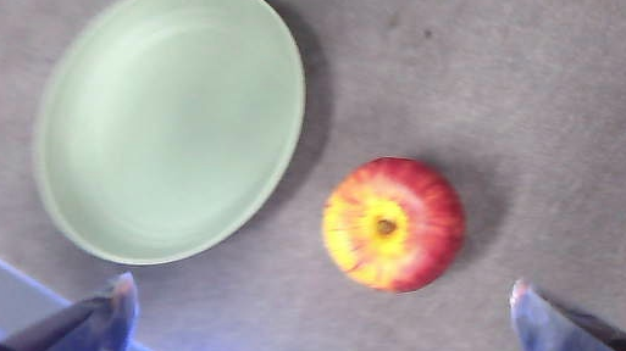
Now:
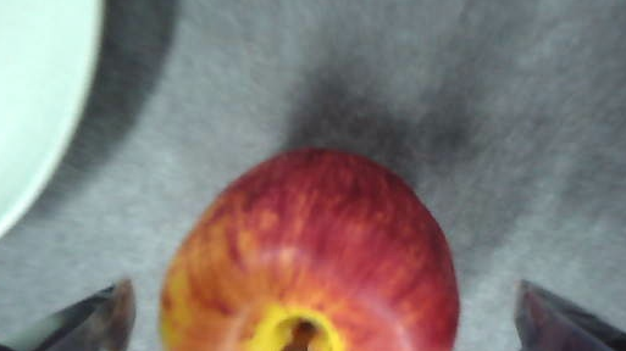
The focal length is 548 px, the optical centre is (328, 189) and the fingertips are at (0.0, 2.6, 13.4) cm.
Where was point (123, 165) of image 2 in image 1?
[299, 200]
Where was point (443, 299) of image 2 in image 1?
[448, 193]
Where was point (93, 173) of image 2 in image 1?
[284, 205]
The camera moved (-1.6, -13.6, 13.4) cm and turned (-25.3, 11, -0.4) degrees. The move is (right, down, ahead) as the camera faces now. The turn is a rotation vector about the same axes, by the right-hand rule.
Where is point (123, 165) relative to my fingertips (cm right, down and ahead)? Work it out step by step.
Same point in image 1: (299, 200)
Lens distortion: small
Without the rotation = (299, 200) rotated by (25.3, -11, 0.4) degrees = (182, -62)
Shift in y = -62 - 165 = -227 px
Pixels from centre = -62 - 189 = -251 px
Depth = (focal length * move down - pixels from centre * move ahead) / shift = (548 * (-13.6) - (-251) * 13.4) / (-227) = (-7452.8 - (-3363.4)) / (-227) = -4089.4 / (-227) = 18.0 cm
Right of the camera = (x - centre x) * depth / focal length = (123 - 328) * 18.0 / 548 = -6.7 cm
Down from the camera = (y - centre y) * depth / focal length = (165 - 189) * 18.0 / 548 = -0.8 cm
From the fingertips = (right, down, depth) - fingertips = (-6.7, -0.8, 18.0) - (0.0, 2.6, 13.4) = (-6.7, -3.4, 4.6) cm
Would the fingertips close on that exact spot? no
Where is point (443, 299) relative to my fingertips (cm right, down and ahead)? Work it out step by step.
Same point in image 1: (448, 193)
Lens distortion: small
Without the rotation = (448, 193) rotated by (25.3, -11, 0.4) degrees = (347, -62)
Shift in y = -62 - 299 = -361 px
Pixels from centre = -62 - 189 = -251 px
Depth = (focal length * move down - pixels from centre * move ahead) / shift = (548 * (-13.6) - (-251) * 13.4) / (-361) = (-7452.8 - (-3363.4)) / (-361) = -4089.4 / (-361) = 11.3 cm
Right of the camera = (x - centre x) * depth / focal length = (443 - 328) * 11.3 / 548 = 2.4 cm
Down from the camera = (y - centre y) * depth / focal length = (299 - 189) * 11.3 / 548 = 2.3 cm
From the fingertips = (right, down, depth) - fingertips = (2.4, 2.3, 11.3) - (0.0, 2.6, 13.4) = (2.4, -0.3, -2.1) cm
Would the fingertips close on that exact spot? maybe
